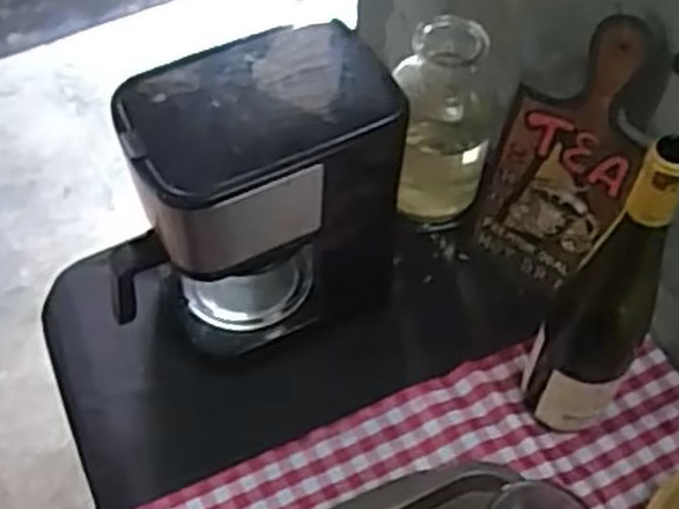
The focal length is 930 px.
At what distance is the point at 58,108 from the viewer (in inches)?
80.07

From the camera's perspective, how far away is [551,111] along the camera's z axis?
0.776 meters

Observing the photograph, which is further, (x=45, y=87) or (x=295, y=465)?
(x=45, y=87)

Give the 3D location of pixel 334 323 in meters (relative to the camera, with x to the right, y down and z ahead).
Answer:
(-0.004, 0.062, 0.839)

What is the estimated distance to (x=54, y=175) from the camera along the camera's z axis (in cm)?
194.6

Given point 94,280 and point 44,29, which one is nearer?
point 94,280

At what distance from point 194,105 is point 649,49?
344 millimetres

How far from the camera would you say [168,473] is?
0.801m

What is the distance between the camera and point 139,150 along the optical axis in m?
0.642

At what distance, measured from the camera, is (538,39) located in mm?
858

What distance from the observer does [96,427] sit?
81.8 cm

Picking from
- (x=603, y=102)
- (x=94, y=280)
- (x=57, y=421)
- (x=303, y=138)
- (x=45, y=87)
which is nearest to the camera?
(x=303, y=138)

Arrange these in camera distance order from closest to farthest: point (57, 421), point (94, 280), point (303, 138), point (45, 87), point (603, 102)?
1. point (303, 138)
2. point (603, 102)
3. point (94, 280)
4. point (57, 421)
5. point (45, 87)

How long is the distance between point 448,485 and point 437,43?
15.15 inches

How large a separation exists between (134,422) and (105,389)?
1.58 inches

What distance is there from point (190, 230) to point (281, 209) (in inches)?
2.60

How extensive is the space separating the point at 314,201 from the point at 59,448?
1.042 metres

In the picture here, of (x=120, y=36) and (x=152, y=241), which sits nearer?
(x=152, y=241)

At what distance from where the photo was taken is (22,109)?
204.0 cm

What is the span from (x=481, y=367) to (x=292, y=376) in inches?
6.69

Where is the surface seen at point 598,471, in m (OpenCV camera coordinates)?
(0.217, 0.182, 0.780)

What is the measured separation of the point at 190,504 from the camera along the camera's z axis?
75.4cm

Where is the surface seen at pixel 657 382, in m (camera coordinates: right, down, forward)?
(0.284, 0.114, 0.826)
